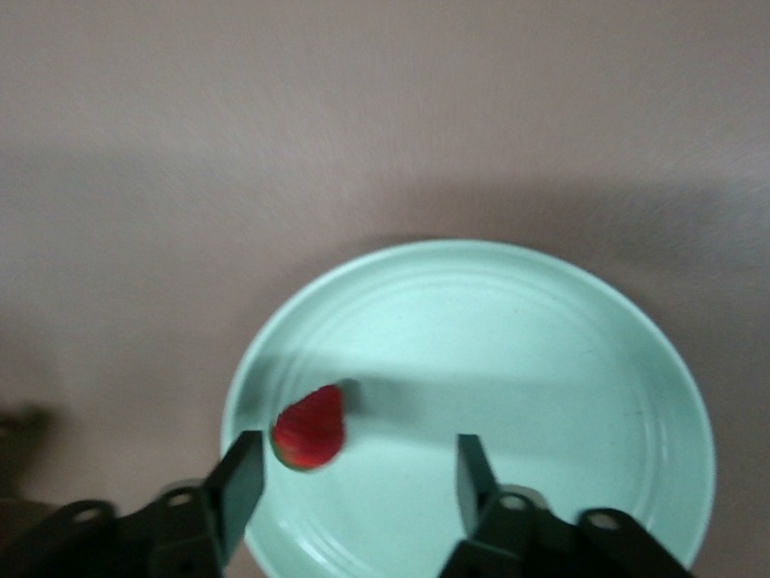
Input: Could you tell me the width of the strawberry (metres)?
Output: roughly 0.033 m
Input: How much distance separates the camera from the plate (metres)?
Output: roughly 0.200 m
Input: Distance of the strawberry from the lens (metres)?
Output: roughly 0.182 m
